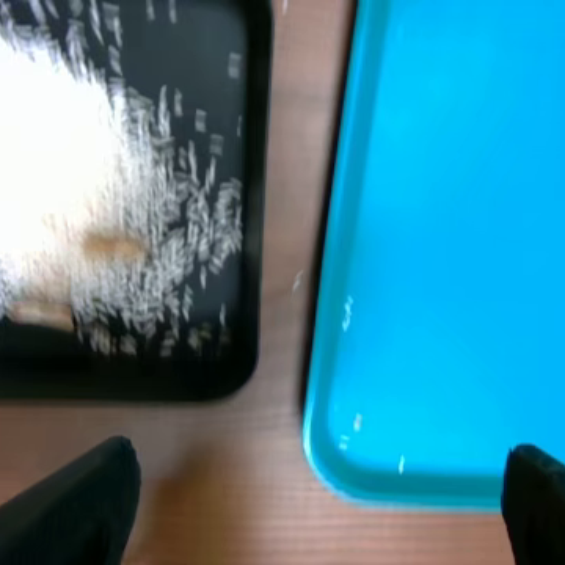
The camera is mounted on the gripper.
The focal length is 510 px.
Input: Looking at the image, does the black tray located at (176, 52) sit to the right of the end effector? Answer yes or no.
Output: no
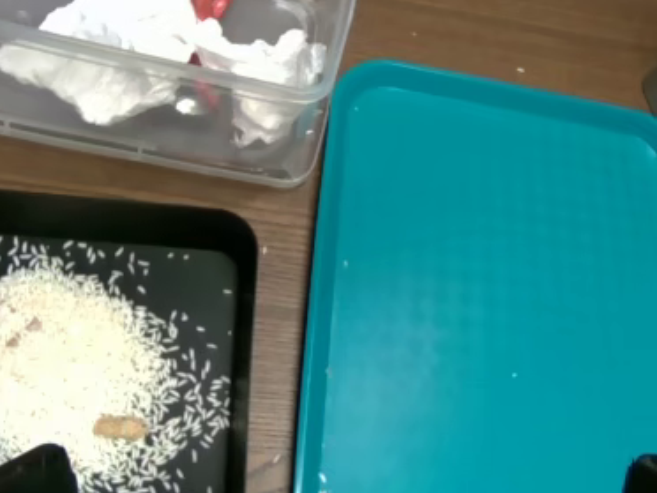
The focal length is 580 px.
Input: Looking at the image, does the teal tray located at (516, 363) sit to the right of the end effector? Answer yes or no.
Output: yes
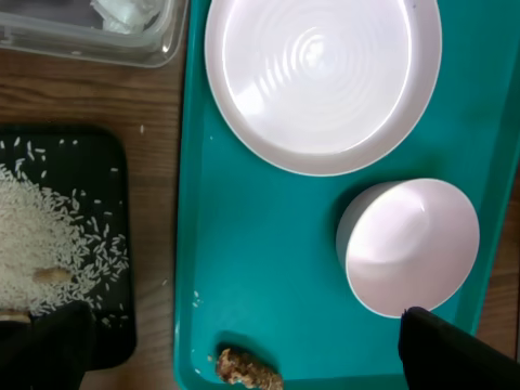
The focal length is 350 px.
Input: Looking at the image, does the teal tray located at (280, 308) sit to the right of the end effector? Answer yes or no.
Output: yes
